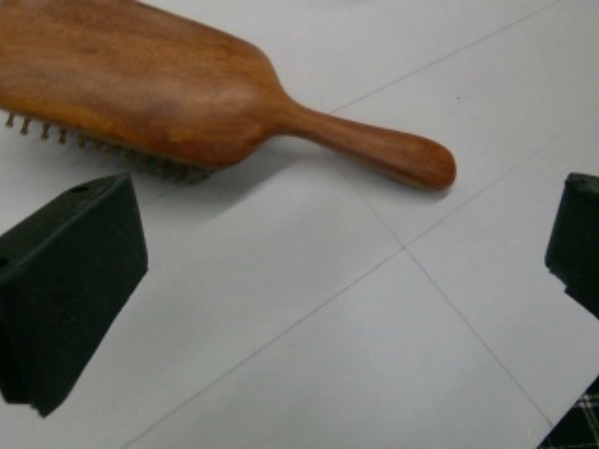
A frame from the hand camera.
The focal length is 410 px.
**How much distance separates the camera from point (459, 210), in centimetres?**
22.8 centimetres

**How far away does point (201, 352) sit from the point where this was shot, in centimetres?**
18.1 centimetres

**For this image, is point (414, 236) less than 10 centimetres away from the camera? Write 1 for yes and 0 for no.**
0

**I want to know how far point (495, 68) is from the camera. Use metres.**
0.283 metres

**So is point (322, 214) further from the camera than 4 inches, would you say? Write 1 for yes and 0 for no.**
1

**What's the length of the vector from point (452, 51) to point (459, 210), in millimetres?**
131 millimetres

